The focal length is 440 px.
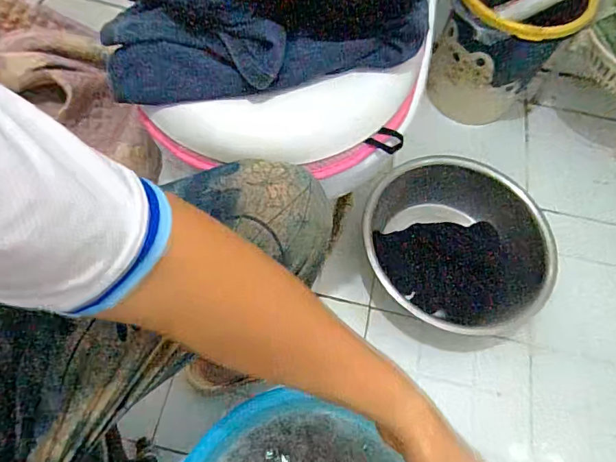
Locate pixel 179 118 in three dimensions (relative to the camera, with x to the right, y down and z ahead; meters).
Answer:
(-0.127, -0.110, 0.429)

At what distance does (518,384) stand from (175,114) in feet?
2.351

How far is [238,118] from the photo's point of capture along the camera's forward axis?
42.7 cm

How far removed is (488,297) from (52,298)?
735 millimetres

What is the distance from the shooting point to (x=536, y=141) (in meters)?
1.011

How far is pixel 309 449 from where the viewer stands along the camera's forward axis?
622 millimetres

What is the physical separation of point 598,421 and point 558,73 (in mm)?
702

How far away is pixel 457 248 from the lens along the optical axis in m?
0.827

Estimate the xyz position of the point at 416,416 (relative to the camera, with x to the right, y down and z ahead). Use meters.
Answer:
(0.076, 0.130, 0.305)

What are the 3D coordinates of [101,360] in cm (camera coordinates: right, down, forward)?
(-16.4, 10.2, 34.5)

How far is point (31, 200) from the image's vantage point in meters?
0.184

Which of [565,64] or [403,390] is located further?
[565,64]

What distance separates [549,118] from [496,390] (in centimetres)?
65.5

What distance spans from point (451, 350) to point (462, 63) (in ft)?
1.866

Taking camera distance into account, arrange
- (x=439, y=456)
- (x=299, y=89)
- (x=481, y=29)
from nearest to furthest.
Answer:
(x=439, y=456) → (x=299, y=89) → (x=481, y=29)

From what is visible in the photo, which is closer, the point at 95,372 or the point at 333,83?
the point at 95,372

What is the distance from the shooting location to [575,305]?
2.726 ft

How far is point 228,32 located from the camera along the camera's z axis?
0.401 m

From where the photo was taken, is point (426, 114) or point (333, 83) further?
point (426, 114)

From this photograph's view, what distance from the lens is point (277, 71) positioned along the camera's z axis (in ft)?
1.360

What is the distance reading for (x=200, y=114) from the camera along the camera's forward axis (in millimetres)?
421

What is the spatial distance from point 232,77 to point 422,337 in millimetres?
564

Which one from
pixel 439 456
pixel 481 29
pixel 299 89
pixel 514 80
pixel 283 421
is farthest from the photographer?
pixel 514 80
